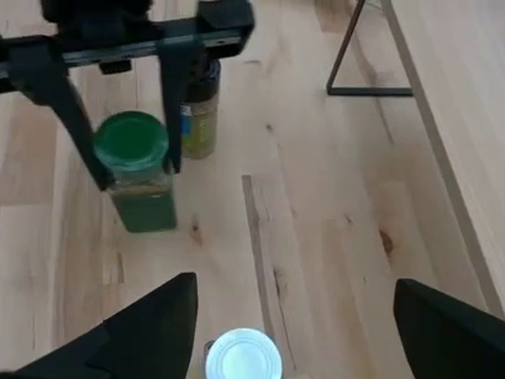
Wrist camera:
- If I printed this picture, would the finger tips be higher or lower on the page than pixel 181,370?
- Higher.
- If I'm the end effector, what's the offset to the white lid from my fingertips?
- Left 2.0cm, down 10.3cm, forward 9.1cm.
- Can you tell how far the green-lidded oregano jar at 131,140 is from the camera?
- 24.6cm.
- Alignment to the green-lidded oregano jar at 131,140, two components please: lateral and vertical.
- Left 9.0cm, up 1.8cm.
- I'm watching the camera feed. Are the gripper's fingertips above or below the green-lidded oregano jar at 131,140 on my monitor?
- Below.
